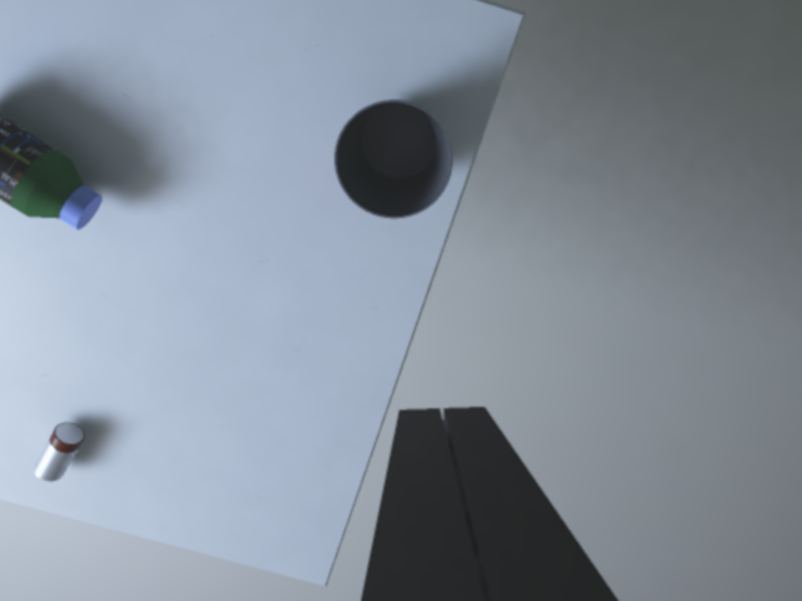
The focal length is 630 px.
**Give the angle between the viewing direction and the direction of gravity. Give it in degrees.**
25

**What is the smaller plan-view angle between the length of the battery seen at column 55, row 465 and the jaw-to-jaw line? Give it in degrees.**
55

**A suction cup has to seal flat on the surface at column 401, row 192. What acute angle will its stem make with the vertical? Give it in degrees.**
82

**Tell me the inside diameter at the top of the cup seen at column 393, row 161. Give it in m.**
0.069

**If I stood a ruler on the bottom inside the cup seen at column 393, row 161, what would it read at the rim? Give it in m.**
0.065

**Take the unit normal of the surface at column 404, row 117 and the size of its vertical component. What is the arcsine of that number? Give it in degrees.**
90

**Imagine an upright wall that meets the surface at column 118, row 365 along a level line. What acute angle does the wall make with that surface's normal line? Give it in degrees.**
0

